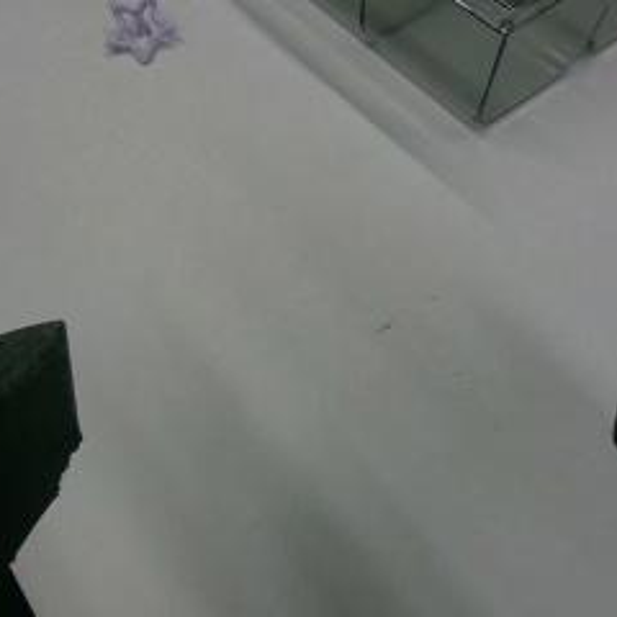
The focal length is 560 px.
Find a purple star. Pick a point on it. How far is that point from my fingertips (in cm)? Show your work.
Where the fingertips would meet: at (341, 340), depth ≈ 11.2 cm
Purple star: at (145, 32), depth ≈ 23.5 cm
Ahead = object depth − fingertip depth = 23.5 − 11.2 = 12.3 cm
Right of the fingertips ≈ -7.3 cm
Down from the fingertips ≈ -12.3 cm
Total distance = √(ahead² + right² + down²) = √(12.3² + (-7.3)² + (-12.3)²) = 18.9 cm
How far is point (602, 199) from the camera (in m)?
0.191
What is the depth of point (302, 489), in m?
0.152
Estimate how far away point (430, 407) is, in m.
0.161
